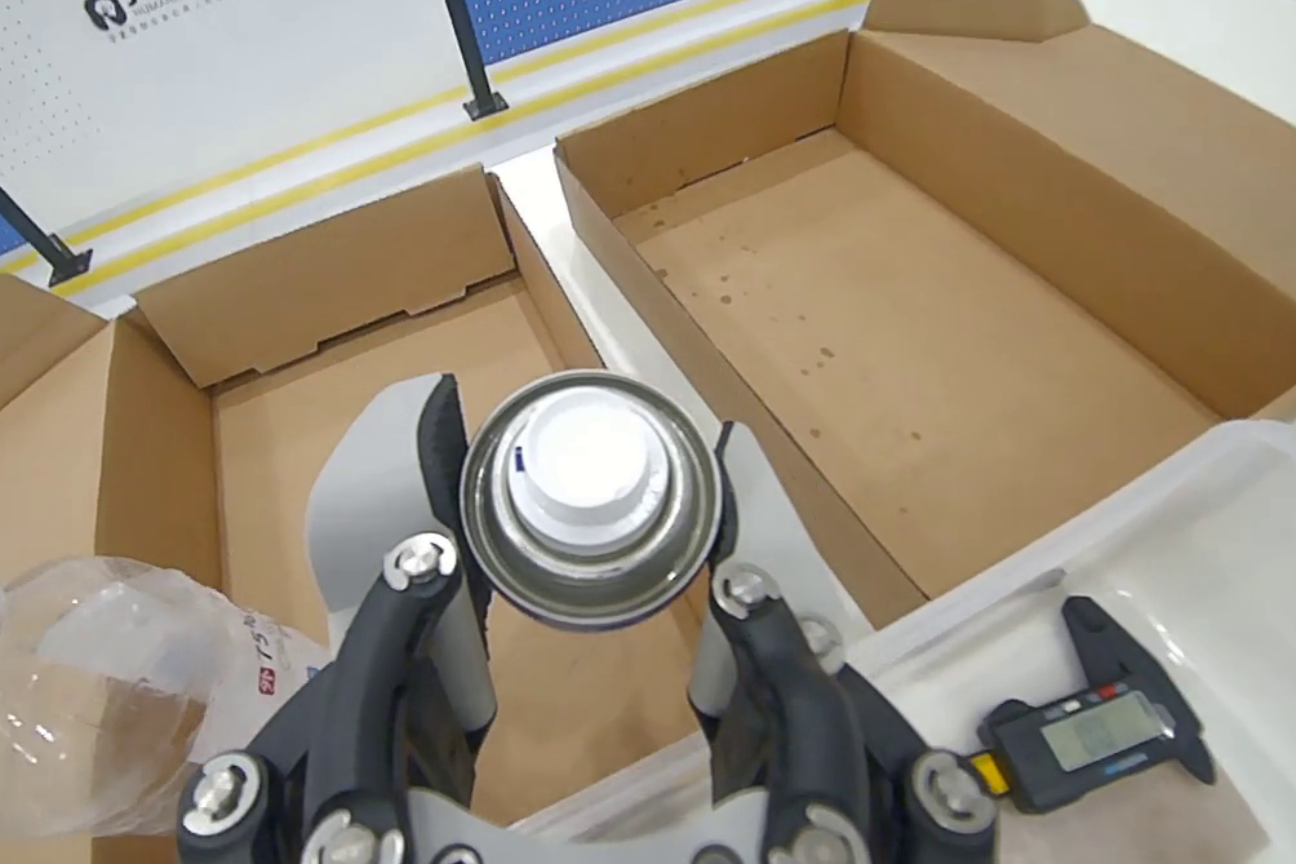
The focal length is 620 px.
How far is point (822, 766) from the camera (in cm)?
6.9
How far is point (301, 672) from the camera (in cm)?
19.0
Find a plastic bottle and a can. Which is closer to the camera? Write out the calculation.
Plastic bottle: at (67, 698), depth: about 13.1 cm
Can: at (590, 490), depth: about 9.9 cm
Comparison: 9.9 < 13.1
Closer to the camera: can
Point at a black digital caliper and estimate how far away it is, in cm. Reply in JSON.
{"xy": [1130, 721], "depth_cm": 20.4}
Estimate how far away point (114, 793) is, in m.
0.138
